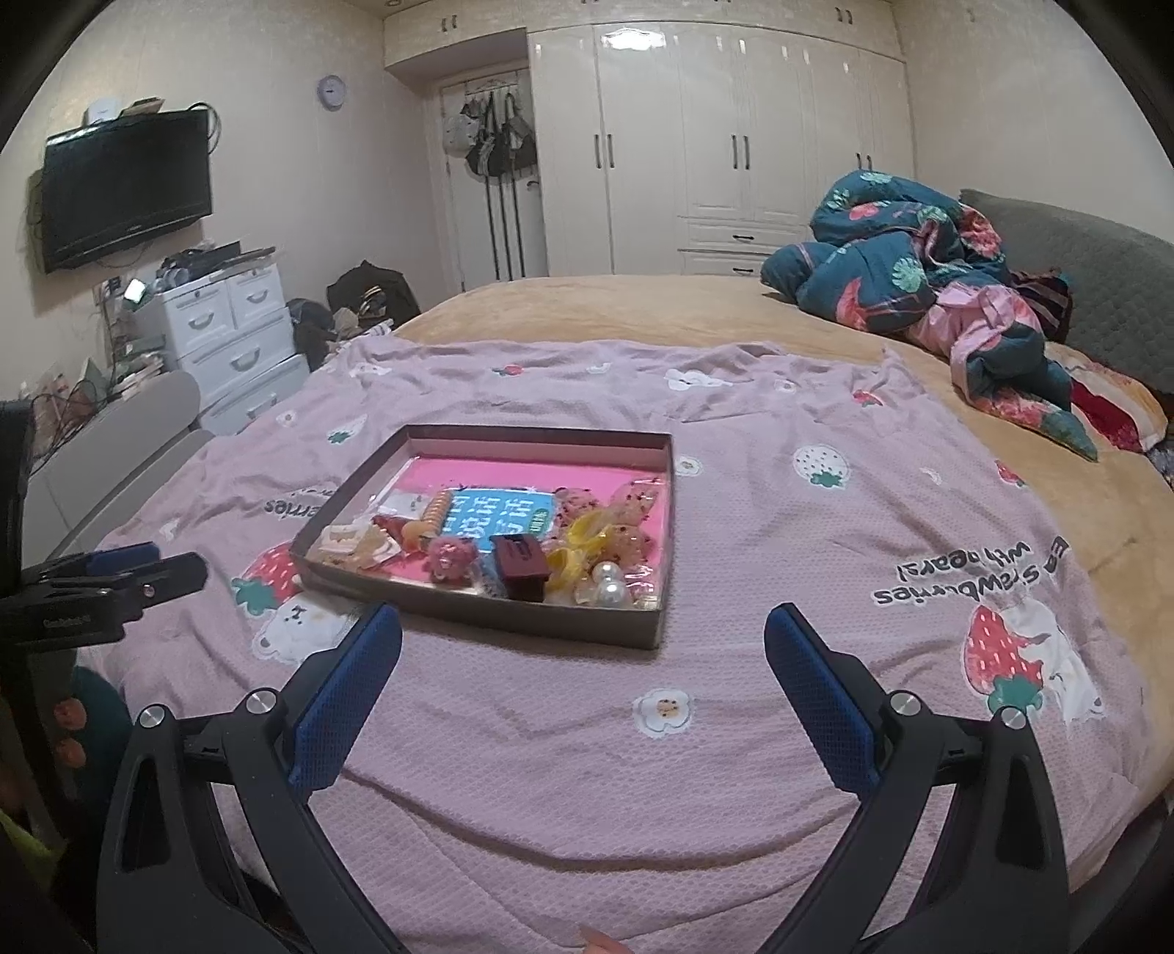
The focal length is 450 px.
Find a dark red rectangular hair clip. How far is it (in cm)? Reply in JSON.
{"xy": [522, 566], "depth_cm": 28.9}
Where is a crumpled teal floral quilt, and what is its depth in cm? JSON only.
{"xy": [902, 255], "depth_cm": 81.5}
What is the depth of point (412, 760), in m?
0.209
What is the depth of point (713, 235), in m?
2.310
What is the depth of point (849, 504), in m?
0.365
